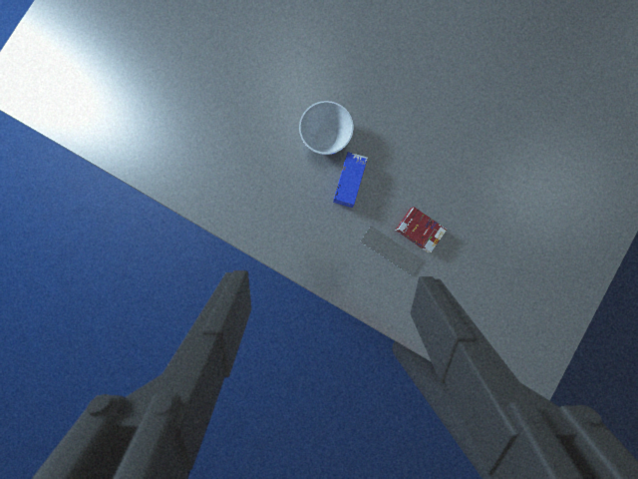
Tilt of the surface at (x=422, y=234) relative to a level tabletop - 0 deg
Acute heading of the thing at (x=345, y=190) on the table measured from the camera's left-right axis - 74 deg
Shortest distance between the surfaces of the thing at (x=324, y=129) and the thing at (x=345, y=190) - 9mm
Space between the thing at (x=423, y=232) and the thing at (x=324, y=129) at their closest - 152mm
